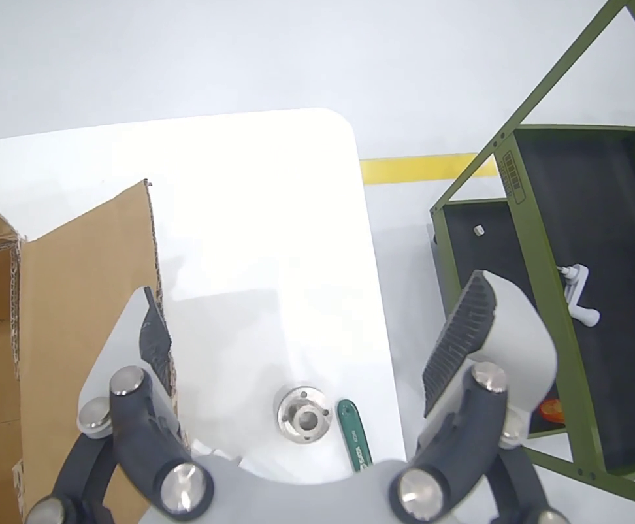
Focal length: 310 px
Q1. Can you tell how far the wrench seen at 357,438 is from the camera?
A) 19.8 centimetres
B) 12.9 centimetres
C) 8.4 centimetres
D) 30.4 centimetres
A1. D)

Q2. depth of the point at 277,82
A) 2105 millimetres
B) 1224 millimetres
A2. B)

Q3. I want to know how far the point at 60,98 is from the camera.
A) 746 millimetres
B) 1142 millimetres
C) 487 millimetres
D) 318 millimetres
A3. B)

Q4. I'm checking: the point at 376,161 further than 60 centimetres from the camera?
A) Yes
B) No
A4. A)

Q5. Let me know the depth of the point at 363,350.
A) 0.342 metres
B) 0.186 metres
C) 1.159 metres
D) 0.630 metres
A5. A)

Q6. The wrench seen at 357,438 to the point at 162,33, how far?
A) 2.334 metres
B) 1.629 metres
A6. B)

